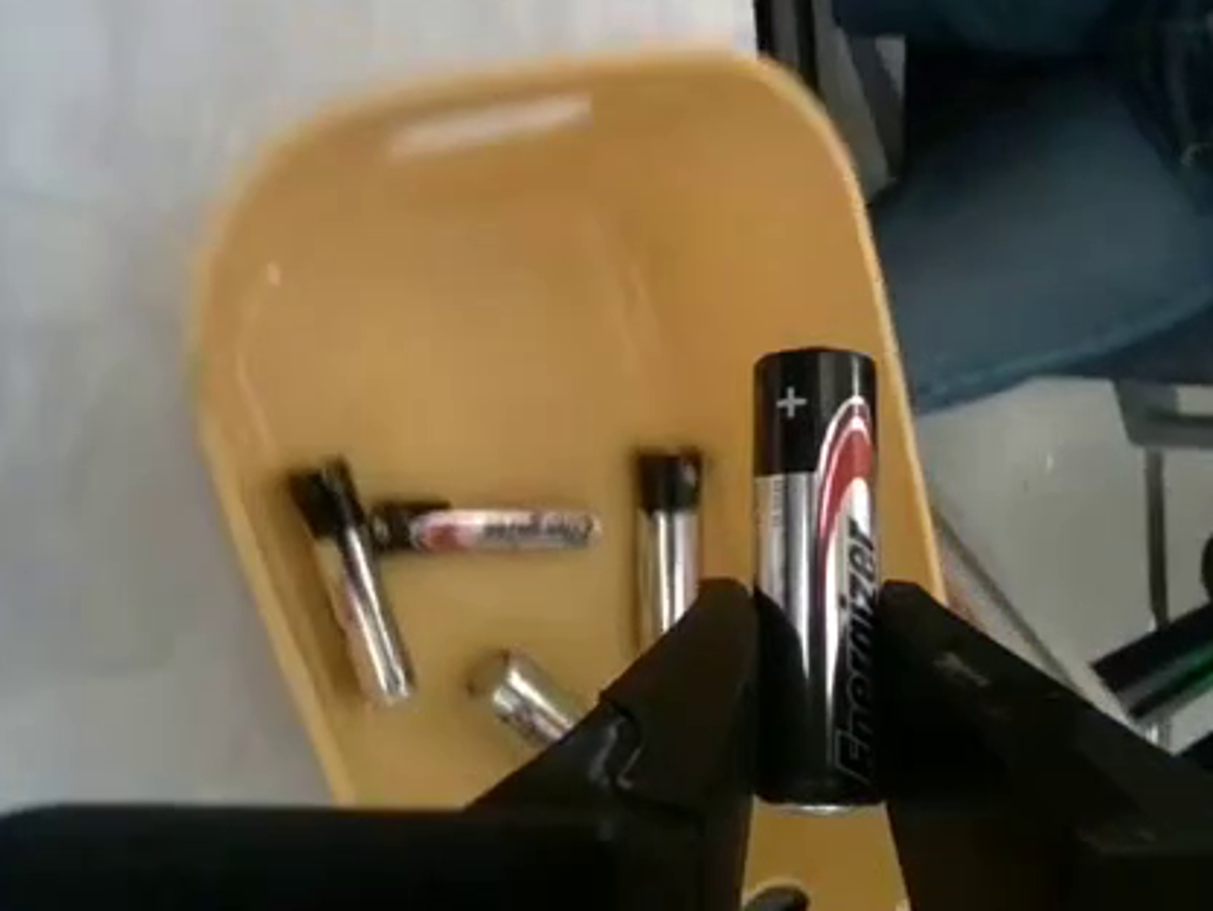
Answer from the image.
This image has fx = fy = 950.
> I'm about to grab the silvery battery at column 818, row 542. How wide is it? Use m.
0.012 metres
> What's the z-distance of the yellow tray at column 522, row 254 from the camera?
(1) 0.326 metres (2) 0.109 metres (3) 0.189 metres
3
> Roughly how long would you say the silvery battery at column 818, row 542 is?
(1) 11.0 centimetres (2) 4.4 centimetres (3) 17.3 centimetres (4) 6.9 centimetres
2
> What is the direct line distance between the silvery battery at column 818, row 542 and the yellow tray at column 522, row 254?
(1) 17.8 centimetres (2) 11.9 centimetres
2
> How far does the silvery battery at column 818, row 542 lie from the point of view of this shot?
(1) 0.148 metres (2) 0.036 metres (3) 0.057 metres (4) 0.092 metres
4
